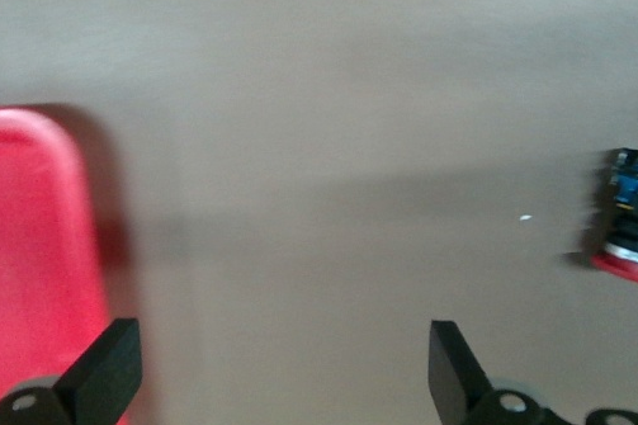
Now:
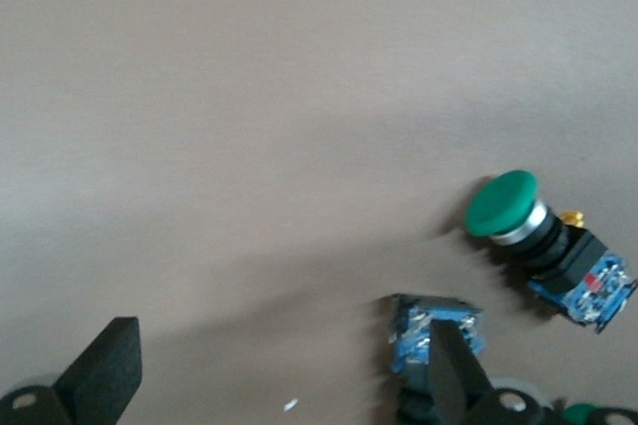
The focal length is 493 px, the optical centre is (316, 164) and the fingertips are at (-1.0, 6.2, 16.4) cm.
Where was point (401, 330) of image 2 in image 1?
[632, 173]
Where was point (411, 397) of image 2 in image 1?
[632, 221]
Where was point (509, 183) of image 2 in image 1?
out of view
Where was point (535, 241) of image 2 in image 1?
out of view
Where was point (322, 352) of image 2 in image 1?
[557, 183]
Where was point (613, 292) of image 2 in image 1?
out of view
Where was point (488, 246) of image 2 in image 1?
out of view
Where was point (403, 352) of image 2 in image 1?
[636, 187]
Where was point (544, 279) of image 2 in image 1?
out of view
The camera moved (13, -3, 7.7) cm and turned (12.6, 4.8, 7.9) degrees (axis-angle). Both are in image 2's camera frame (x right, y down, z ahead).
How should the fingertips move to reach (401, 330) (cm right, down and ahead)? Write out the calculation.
Match in image 1: (632, 173)
Lens distortion: small
Without the rotation = (632, 173) rotated by (-12.6, -4.8, -7.9) degrees = (587, 240)
Parallax in x = 587 − 401 = 186 px
Pixels from centre = 587 − 316 = 271 px
Depth = (focal length × move right − pixels from centre × move ahead) / parallax = (493 × 13 − 271 × 7.7) / 186 = (6409 − 2086.7) / 186 = 4322.3 / 186 = 23.2 cm
Right of the camera = (x − centre x) × depth / focal length = (401 − 316) × 23.2 / 493 = 4.0 cm
Down from the camera = (y − centre y) × depth / focal length = (330 − 164) × 23.2 / 493 = 7.8 cm
Offset = (right, down, depth) − fingertips = (4.0, 7.8, 23.2) − (-1.0, 6.2, 16.4) = (5.0, 1.6, 6.8) cm
Between the fingers? no
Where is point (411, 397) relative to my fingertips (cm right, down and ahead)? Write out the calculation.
Match in image 1: (632, 221)
Lens distortion: small
Without the rotation = (632, 221) rotated by (-12.6, -4.8, -7.9) degrees = (600, 288)
Parallax in x = 600 − 411 = 189 px
Pixels from centre = 600 − 316 = 284 px
Depth = (focal length × move right − pixels from centre × move ahead) / parallax = (493 × 13 − 284 × 7.7) / 189 = (6409 − 2186.8) / 189 = 4222.2 / 189 = 22.3 cm
Right of the camera ≈ 4.4 cm
Down from the camera ≈ 10.7 cm
Offset = (right, down, depth) − fingertips = (4.4, 10.7, 22.3) − (-1.0, 6.2, 16.4) = (5.4, 4.5, 5.9) cm
Between the fingers? no
